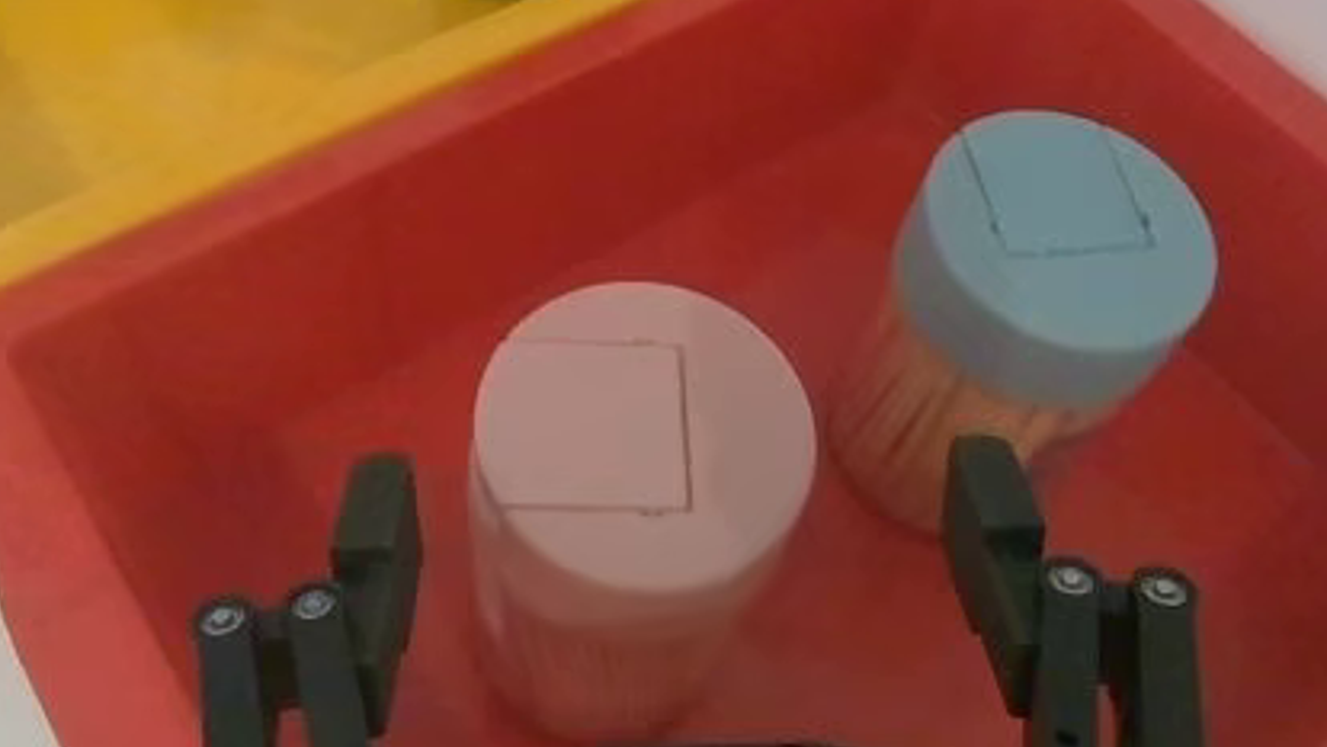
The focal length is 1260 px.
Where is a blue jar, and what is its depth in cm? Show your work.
Pixel: (1056, 242)
Endpoints: (893, 268), (1137, 390)
Apparent size = sqrt((1137 - 893)^2 + (390 - 268)^2) = 273 px
True size ≈ 4.3 cm
Depth = focal length * true size / apparent size = 1260 * 4.3 / 273 = 19.8 cm
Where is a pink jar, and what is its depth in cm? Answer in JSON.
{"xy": [639, 437], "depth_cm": 17.4}
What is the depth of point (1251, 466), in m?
0.268
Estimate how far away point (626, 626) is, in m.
0.175
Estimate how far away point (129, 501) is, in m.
0.237
